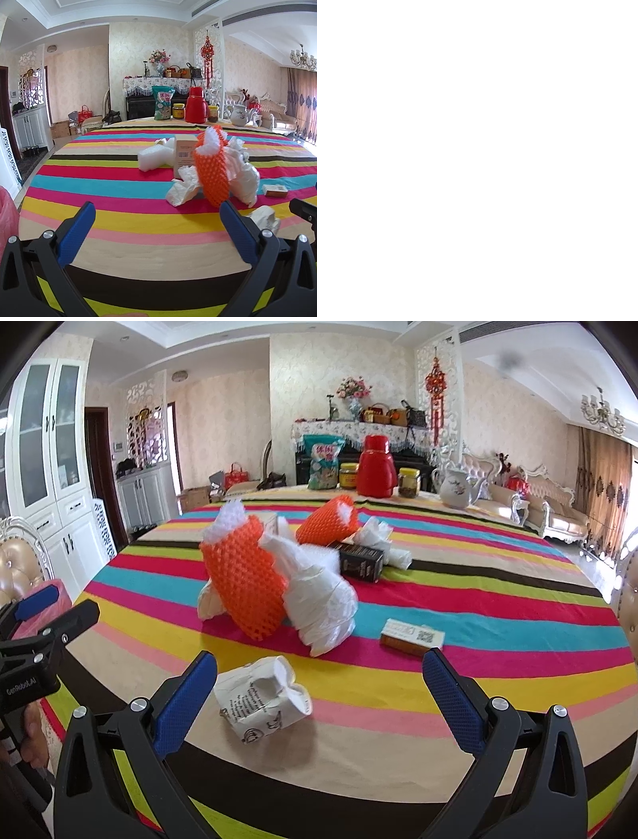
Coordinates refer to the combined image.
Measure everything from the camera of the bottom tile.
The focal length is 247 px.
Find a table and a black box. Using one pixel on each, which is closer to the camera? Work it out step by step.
Table: pixel (146, 606), depth ≈ 31.0 cm
Black box: pixel (361, 562), depth ≈ 35.2 cm
Comparison: 31.0 < 35.2
Closer to the camera: table
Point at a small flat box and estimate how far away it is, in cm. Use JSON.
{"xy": [413, 635], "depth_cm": 24.1}
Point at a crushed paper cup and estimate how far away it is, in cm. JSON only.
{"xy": [262, 700], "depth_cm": 15.3}
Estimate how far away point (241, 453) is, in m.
3.57
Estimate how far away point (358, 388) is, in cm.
200.2
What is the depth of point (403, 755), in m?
0.15
